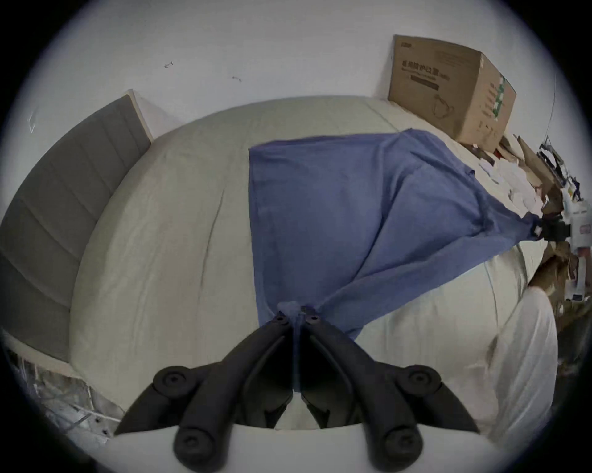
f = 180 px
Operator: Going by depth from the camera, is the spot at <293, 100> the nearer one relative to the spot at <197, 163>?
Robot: Nope.
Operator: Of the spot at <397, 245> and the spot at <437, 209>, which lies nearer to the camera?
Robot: spot at <397, 245>
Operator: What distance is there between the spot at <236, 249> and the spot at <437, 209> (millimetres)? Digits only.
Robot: 334
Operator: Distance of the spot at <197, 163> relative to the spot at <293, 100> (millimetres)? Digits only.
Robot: 624
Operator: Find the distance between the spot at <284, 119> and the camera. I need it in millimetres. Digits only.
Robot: 526
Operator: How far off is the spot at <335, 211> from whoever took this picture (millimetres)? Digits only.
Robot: 252
